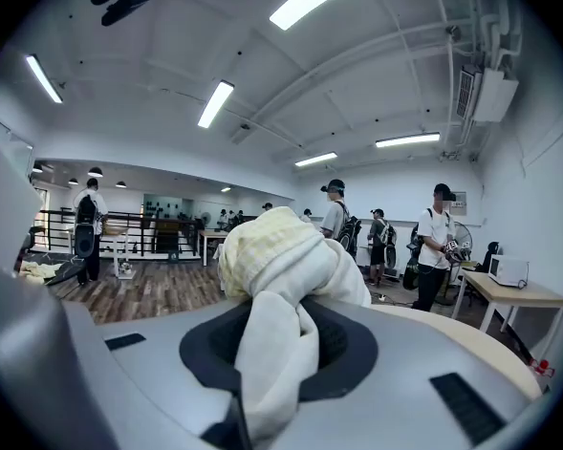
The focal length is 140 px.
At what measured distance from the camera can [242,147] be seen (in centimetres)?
451.6

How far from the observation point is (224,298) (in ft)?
6.801

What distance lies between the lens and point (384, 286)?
2879 millimetres

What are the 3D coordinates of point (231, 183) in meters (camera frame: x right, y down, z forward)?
(-1.616, -1.340, 4.435)

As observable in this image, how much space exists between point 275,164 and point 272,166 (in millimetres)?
187

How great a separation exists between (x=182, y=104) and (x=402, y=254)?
282.54 inches

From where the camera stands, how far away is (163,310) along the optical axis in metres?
1.385

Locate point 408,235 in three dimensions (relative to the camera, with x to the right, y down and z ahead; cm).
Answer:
(360.6, 30.1, 332.3)

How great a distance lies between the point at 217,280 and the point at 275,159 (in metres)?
4.743

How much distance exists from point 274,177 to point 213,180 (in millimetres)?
2470

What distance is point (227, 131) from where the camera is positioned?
3.821m

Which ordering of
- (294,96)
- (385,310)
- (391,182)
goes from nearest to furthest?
(385,310), (294,96), (391,182)

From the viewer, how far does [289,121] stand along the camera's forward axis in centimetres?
327.3

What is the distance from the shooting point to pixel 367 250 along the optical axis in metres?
4.280

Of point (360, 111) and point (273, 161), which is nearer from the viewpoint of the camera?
point (360, 111)

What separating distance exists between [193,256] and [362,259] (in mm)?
5308

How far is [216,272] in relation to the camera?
10.202ft

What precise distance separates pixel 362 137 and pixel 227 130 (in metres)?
3.911

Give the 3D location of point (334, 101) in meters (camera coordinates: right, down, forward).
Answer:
(1.081, -2.505, 2.305)

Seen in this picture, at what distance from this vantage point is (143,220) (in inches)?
112.50

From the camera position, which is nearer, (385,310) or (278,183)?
(385,310)

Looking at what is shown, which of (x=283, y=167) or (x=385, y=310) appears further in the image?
(x=283, y=167)

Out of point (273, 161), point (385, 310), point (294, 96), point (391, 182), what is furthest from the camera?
point (273, 161)
